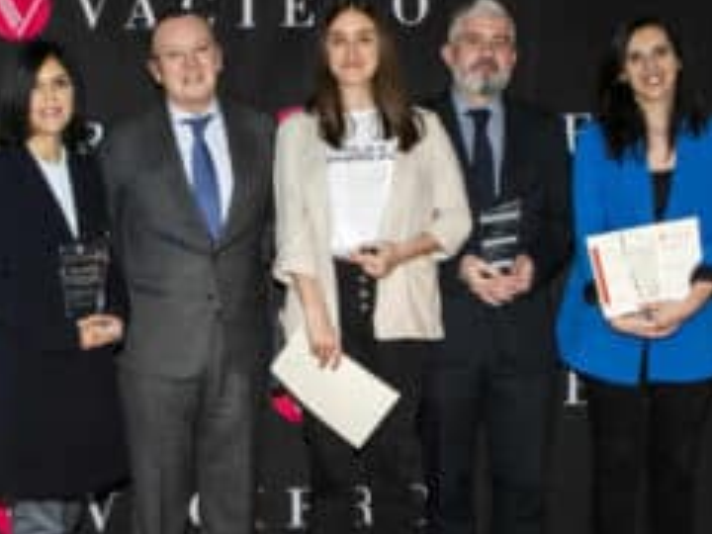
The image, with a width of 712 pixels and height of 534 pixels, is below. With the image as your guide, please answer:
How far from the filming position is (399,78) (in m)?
3.98

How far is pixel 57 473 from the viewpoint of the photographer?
3.68 meters

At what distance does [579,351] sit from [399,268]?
634 millimetres

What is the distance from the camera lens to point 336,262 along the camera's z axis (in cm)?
392

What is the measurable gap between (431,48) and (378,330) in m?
1.29

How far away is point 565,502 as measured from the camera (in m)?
4.96

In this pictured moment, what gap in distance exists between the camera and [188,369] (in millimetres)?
3868

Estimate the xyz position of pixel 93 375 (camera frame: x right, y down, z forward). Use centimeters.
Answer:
(-63, 26, 374)

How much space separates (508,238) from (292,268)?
2.14ft

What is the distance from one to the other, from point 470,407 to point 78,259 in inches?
45.4

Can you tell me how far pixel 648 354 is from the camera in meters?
4.19

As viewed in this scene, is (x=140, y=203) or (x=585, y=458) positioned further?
(x=585, y=458)

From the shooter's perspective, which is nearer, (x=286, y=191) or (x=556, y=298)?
(x=286, y=191)

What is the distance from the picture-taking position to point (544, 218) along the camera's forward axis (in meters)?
4.26

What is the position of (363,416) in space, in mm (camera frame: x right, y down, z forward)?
(16, 362, 3807)

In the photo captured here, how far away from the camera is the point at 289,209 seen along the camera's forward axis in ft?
12.8

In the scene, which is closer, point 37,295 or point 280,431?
point 37,295

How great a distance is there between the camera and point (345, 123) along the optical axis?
397 cm

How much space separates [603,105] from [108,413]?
1.57 meters

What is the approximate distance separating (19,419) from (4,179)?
576 millimetres

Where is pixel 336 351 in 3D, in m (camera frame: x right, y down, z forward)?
(-0.05, 0.21, 3.82)
